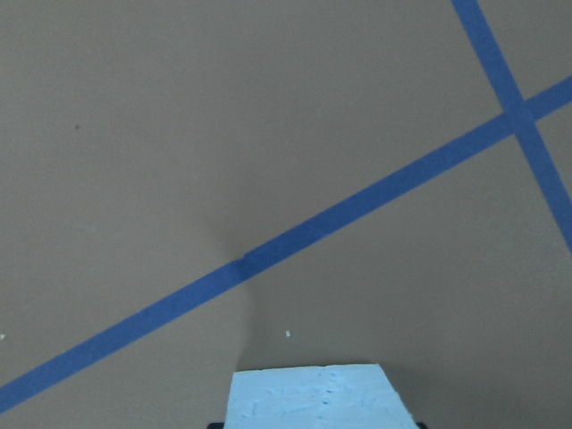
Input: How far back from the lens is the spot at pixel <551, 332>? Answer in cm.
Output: 18.5 cm
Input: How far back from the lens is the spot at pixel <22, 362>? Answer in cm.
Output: 16.8 cm
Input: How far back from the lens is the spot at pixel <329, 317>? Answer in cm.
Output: 17.8 cm
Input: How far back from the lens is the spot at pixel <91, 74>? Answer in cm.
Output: 16.5 cm
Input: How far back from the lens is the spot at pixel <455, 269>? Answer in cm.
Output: 18.1 cm
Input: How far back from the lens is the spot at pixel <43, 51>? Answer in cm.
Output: 16.3 cm
